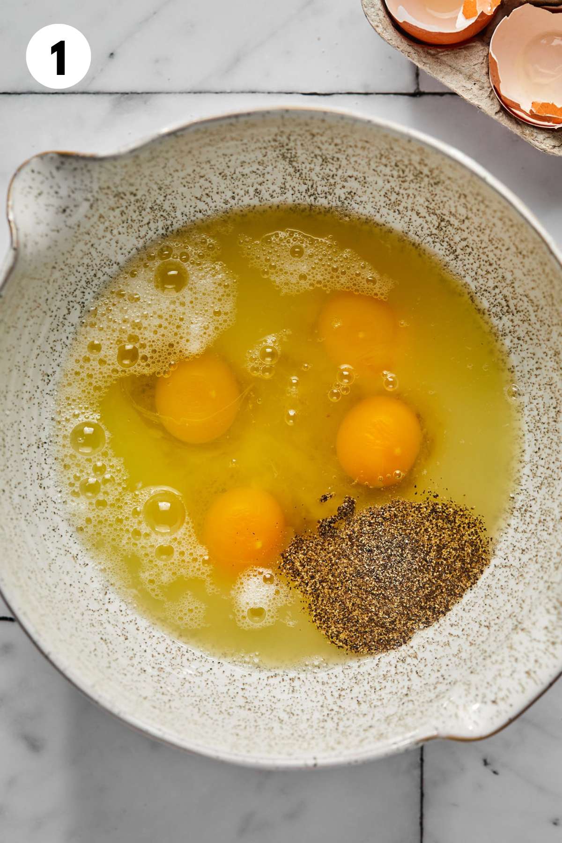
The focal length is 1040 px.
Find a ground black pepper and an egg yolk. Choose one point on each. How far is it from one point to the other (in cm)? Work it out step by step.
Ground black pepper: pixel (387, 570), depth ≈ 42.9 cm
Egg yolk: pixel (378, 441), depth ≈ 43.0 cm
Offset across the image ≈ 5.4 cm
Depth offset = 43.0 - 42.9 = 0.1 cm
Total distance = √(offset across the image² + depth offset²) = √(5.4² + 0.1²) = 5.4 cm
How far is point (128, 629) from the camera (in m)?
0.424
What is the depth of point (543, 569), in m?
0.401
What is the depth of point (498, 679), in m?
0.377
